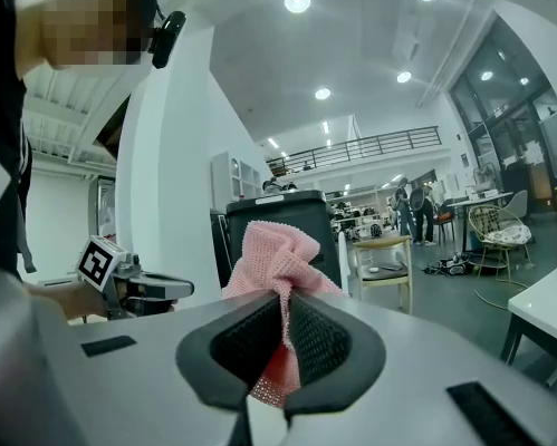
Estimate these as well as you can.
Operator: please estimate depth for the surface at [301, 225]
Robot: 78.7 centimeters or so.
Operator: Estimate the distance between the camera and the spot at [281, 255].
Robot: It's roughly 10.7 centimeters from the lens.
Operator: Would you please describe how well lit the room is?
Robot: The room is brightly lit, with many ceiling lights switched on.
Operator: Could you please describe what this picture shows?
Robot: A gripper with dark jaws holds a pink textured cloth above a pale surface, with a person holding another gripper-like device on the left and a large, high-ceilinged room with chairs, tables and people behind.
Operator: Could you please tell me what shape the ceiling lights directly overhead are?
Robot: The ceiling lights directly overhead are round.
